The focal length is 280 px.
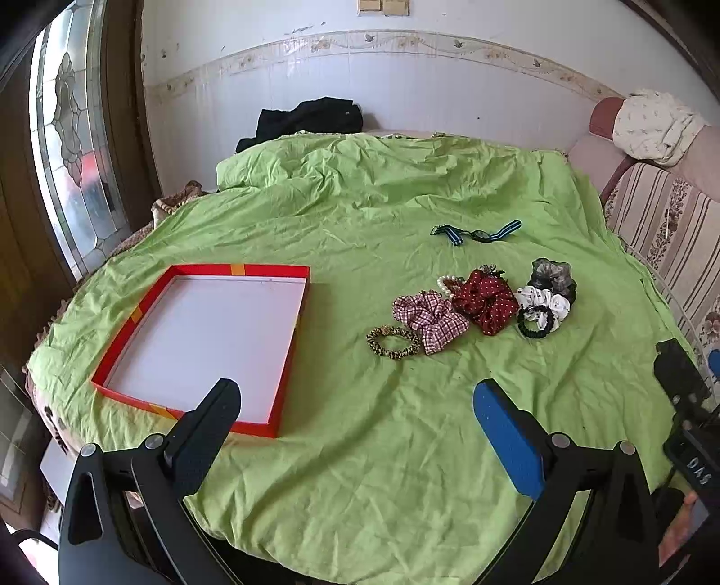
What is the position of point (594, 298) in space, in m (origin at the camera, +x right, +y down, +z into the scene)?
(0.444, -0.005, 0.378)

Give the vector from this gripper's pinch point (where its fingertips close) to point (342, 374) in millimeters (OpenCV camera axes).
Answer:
(-16, 47, 169)

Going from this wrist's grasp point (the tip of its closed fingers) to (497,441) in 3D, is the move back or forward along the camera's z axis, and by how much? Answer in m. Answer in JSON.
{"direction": "back", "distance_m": 0.051}

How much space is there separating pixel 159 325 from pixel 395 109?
3.054ft

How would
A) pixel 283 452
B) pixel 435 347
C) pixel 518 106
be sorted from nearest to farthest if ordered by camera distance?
1. pixel 283 452
2. pixel 435 347
3. pixel 518 106

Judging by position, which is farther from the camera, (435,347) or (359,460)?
(435,347)

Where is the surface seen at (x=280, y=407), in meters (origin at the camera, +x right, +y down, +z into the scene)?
(-0.077, 0.106, 0.253)

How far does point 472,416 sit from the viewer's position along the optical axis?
0.25m

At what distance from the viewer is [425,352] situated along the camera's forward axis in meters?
0.33

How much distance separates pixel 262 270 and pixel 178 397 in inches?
9.46

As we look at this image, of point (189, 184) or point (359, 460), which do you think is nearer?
point (359, 460)

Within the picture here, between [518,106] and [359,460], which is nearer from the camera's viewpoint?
[359,460]

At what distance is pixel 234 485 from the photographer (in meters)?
0.19

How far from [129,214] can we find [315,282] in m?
1.07

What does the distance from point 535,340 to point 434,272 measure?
20.4 cm

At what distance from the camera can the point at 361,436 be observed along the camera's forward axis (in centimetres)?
23.9

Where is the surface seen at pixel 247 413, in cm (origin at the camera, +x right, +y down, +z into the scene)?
(-11.4, 11.6, 25.3)

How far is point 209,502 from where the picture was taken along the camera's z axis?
0.17 metres

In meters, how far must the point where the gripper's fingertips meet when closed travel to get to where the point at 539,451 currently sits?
0.09

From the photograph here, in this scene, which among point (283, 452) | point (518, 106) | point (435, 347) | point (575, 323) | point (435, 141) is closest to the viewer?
point (283, 452)

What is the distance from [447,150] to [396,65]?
0.42 meters

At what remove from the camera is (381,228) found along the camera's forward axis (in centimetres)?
57.3

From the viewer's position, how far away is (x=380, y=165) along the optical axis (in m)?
0.64

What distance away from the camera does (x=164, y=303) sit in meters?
0.37

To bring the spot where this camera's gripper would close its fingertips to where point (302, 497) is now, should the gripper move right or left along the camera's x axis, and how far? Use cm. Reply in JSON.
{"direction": "left", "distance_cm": 4.8}

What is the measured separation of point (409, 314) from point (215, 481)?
28.6 centimetres

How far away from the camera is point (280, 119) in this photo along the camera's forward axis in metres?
0.73
